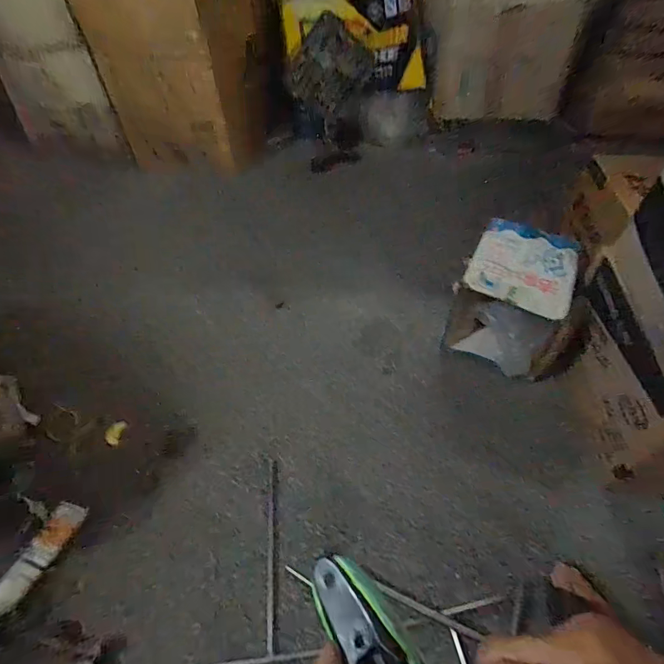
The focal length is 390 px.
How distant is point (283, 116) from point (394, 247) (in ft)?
2.247

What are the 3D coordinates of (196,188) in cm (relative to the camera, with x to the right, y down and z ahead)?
(-53.6, -56.6, 155.2)

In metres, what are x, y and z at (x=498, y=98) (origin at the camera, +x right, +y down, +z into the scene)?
(0.586, -0.824, 1.391)

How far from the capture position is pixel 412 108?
4.970 ft

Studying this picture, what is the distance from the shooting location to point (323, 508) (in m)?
0.711

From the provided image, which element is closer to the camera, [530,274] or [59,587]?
[59,587]

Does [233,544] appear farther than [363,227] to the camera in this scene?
No

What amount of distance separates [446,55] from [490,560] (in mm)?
1551

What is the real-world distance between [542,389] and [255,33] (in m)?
1.449

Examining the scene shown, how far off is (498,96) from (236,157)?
3.280ft

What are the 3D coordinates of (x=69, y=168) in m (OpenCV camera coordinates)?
(-0.881, -0.550, 1.325)

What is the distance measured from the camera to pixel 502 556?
652 millimetres

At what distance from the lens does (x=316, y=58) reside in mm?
1355

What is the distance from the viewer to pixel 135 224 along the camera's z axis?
58.83 inches

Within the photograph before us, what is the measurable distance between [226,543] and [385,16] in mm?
1599

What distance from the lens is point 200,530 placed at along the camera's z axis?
683 millimetres

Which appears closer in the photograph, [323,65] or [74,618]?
[74,618]

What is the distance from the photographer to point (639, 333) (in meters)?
0.662

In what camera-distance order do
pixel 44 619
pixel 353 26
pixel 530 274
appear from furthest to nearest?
pixel 353 26 > pixel 530 274 > pixel 44 619

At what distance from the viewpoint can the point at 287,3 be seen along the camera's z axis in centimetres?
127.8

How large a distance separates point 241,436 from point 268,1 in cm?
138.1

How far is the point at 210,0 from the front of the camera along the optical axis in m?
1.279

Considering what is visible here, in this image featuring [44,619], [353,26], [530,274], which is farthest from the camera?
[353,26]
